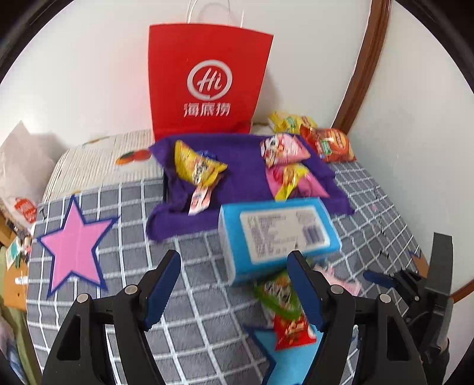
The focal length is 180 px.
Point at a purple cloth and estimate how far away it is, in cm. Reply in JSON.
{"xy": [244, 181], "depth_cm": 33.4}
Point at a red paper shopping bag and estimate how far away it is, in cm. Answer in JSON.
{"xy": [206, 71], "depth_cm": 25.8}
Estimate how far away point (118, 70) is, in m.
0.26
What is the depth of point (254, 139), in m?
0.39
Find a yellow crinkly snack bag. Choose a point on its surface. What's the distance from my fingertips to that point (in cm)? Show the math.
Where the fingertips would meet: at (233, 253), depth ≈ 13.1 cm
Yellow crinkly snack bag: at (200, 170), depth ≈ 26.3 cm
Ahead = object depth - fingertip depth = 26.3 - 13.1 = 13.2 cm
Right of the fingertips ≈ -4.9 cm
Down from the fingertips ≈ -8.7 cm
Straight-line distance = √(ahead² + right² + down²) = √(13.2² + (-4.9)² + (-8.7)²) = 16.6 cm
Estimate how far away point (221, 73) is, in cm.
26.9
